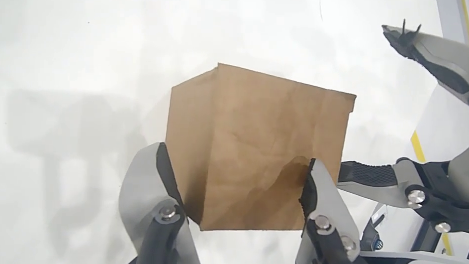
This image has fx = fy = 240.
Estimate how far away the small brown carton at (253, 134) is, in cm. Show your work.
Actual size ≈ 8.0 cm
Endpoints: (231, 229), (268, 75)
Size in pixels = √((268 - 231)² + (229 - 75)²) = 158 px
Distance = focal length × actual size / size in pixels = 240 × 8.0 / 158 = 12.2 cm
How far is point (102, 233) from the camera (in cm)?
16.1
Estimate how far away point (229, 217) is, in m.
0.121
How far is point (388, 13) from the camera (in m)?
0.337
